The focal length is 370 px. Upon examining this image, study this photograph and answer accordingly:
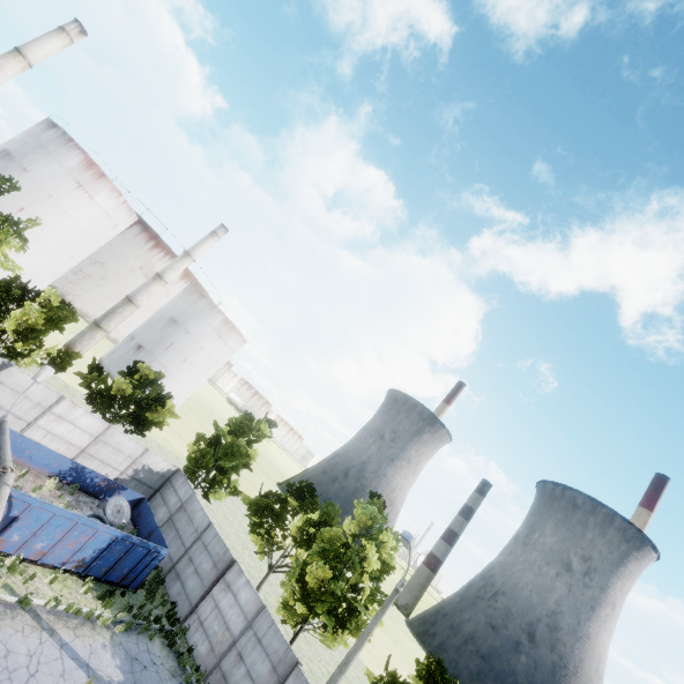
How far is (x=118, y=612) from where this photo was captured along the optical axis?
602 inches

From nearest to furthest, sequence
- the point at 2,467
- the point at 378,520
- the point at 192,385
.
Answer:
the point at 2,467, the point at 378,520, the point at 192,385

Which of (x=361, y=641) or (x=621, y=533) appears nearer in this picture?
(x=361, y=641)

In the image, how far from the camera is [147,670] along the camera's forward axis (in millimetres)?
14213

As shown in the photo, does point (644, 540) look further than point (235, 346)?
Yes

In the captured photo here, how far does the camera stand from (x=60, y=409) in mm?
19199

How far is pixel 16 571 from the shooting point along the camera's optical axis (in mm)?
13009

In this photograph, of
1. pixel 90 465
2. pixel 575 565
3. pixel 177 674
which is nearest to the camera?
pixel 177 674

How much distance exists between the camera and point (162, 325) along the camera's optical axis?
177ft

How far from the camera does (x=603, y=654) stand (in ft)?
221

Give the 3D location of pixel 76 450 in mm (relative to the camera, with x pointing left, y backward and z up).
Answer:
(14689, -20346, -5986)

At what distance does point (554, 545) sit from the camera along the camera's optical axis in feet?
248

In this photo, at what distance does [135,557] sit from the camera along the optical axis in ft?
55.0

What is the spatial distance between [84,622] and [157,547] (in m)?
3.75

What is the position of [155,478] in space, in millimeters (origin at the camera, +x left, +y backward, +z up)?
(12213, -24034, -8951)

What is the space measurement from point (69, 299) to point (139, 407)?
2573 inches

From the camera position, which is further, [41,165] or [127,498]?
[41,165]

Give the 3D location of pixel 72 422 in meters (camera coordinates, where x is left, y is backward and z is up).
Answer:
(14.50, -19.74, -4.32)

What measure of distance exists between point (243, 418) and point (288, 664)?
15387 mm

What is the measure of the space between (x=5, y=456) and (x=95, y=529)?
14.6 ft

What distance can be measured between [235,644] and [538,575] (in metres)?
78.3

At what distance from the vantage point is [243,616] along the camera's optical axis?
17164 mm

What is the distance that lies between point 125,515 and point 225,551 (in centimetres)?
542
